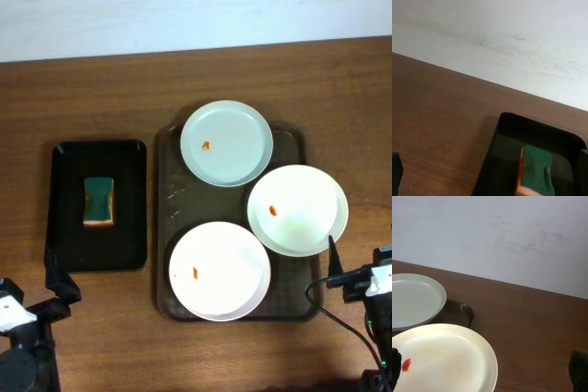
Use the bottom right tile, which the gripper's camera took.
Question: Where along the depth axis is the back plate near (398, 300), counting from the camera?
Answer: 39.4 centimetres

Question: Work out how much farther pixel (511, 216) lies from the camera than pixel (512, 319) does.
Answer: 9.7 centimetres

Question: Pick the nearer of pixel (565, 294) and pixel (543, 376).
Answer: pixel (543, 376)

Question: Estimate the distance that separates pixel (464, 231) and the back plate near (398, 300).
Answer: 30.6 centimetres

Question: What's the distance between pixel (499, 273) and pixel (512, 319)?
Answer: 23.3 centimetres

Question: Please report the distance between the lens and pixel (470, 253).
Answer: 60.0 centimetres

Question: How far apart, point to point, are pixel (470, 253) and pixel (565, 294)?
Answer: 37.3 centimetres

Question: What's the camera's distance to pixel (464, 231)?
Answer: 56.8 centimetres

